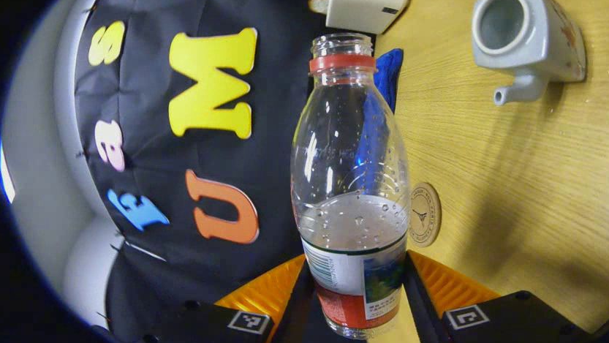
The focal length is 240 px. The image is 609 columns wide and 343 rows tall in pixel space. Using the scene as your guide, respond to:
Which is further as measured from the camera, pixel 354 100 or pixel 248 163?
pixel 248 163

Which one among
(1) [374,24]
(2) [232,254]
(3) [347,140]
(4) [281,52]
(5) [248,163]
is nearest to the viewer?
(3) [347,140]

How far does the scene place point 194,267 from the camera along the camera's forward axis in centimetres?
88.7

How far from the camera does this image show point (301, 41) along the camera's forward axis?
1.704 ft

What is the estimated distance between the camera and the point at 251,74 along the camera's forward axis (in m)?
0.567

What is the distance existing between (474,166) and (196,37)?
0.751m

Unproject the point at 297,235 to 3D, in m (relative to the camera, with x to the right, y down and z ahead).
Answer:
(-0.032, 0.239, 0.756)

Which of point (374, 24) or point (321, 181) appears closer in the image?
point (321, 181)

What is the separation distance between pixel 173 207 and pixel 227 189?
0.294 metres

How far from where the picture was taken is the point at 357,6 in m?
0.320

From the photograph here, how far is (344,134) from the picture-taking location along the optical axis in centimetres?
8.8

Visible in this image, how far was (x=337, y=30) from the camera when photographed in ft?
1.639

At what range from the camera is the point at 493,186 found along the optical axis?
0.140 meters

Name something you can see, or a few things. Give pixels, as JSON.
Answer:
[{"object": "teapot", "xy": [526, 32]}, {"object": "water bottle", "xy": [351, 183]}]

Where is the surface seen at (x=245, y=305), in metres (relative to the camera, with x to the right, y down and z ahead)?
(-0.031, 0.067, 0.087)

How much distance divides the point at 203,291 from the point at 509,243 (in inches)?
41.59

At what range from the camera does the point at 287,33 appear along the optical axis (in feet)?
1.681

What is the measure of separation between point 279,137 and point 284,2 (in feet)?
1.420
